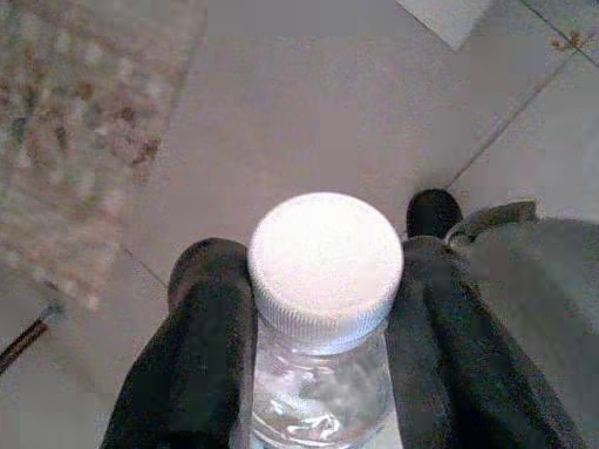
Operator: How wide is the white screw cap, for grasping purposes (m)?
Robot: 0.029 m.
